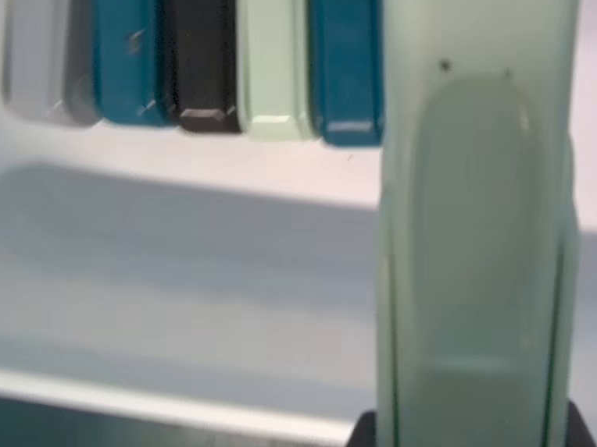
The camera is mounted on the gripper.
Is the surface at (158, 411) more distant from the camera than 30 cm? -> no
For this image, is the surface at (162, 360) less than 9 cm away from the camera? -> no
How far is the surface at (13, 12) from where the picture was taken? -> about 23.2 cm
Along the viewing direction, how far away is the surface at (112, 297)? -> about 23.4 cm
Depth to the surface at (138, 83), please. -> about 21.7 cm
